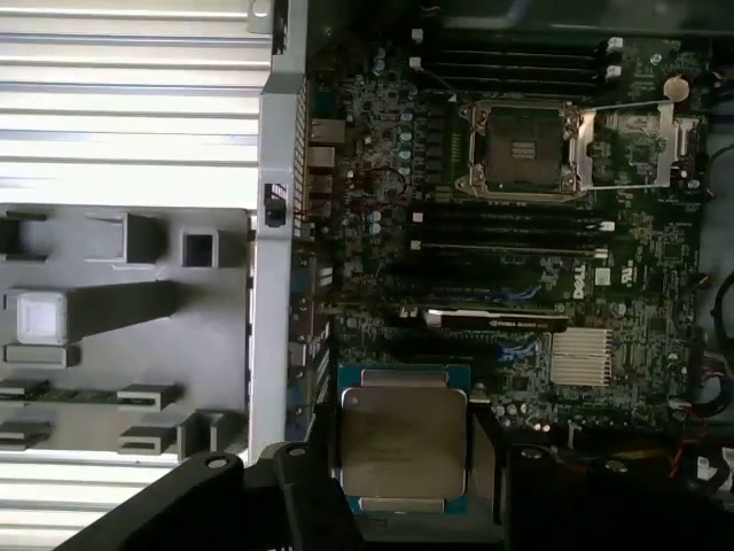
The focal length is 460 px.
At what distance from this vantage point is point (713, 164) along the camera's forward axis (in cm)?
36.2

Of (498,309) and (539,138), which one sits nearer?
(498,309)

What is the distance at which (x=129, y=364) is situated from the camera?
1.246 feet

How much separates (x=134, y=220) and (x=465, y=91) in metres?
0.273

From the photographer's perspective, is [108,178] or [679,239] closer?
[679,239]

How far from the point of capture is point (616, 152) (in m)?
0.352

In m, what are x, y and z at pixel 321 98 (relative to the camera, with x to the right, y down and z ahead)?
(-0.035, -0.138, 0.342)

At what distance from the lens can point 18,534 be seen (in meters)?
0.397

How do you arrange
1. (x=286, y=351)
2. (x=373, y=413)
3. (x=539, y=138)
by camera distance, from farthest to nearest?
(x=539, y=138) → (x=286, y=351) → (x=373, y=413)

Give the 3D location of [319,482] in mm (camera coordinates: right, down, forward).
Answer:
(-11, 44, 99)

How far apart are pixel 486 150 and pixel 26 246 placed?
0.387m

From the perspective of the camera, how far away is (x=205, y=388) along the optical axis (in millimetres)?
381

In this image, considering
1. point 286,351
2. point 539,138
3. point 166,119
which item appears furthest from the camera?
point 166,119

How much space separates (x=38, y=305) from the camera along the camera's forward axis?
0.238m

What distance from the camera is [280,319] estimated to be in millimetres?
207

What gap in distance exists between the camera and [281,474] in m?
0.103

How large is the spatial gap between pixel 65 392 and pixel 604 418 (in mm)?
441

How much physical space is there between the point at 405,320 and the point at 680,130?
0.781 feet

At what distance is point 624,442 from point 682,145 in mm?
227

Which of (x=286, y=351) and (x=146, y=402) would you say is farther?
(x=146, y=402)

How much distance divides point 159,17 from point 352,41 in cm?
16.7

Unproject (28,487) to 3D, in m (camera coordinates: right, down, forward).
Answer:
(-0.300, 0.182, 0.395)

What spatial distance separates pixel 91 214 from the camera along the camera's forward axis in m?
0.376
